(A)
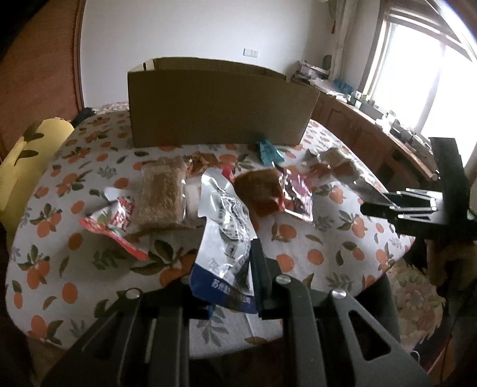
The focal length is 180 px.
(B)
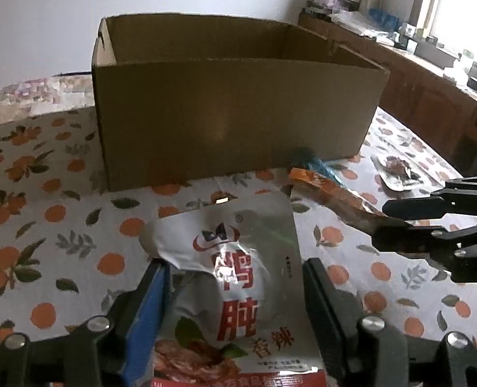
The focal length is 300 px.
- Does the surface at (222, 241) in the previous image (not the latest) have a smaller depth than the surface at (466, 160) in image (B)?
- Yes.
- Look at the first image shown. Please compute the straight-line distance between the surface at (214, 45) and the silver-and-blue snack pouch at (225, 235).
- 210.0 cm.
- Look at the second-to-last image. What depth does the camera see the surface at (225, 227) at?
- 9.8 cm.
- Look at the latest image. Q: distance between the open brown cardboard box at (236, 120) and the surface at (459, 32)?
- 207.0 cm.
